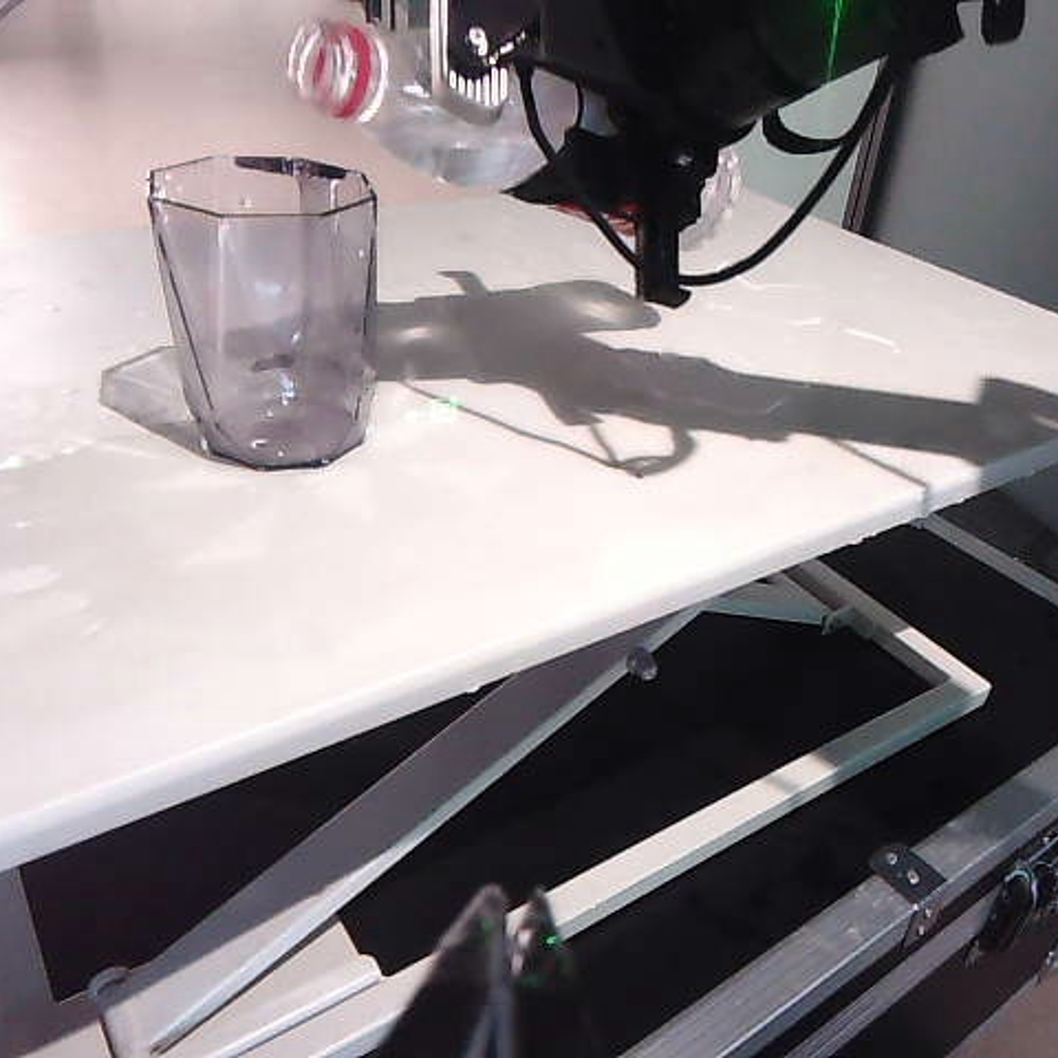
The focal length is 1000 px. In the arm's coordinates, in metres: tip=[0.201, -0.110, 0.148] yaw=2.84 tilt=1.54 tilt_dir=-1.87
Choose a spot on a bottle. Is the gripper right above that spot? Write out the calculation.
Bottle: at (417, 100)
Spot straight below the gripper: below the image
Gap right in the image ≈ -0.069 m
Gap up in the image ≈ 0.353 m
Image right, in the arm's axes = (cos(yaw), sin(yaw)) = (cos(2.84), sin(2.84)) = (-0.955, 0.297)
Image up, in the arm's axes = (-sin(yaw), cos(yaw)) = (-0.297, -0.955)
Move = gap right * image right + gap up * image up = -0.069 * (-0.955, 0.297) + 0.353 * (-0.297, -0.955) = (-0.039, -0.358) m
New position = tip + move = (0.201, -0.110) + (-0.039, -0.358) = (0.162, -0.468) m
Distance to move = sqrt((-0.039)^2 + (-0.358)^2) = 0.360 m
Lined up (within 0.02 m)? 0.360 >= 0.02, so no
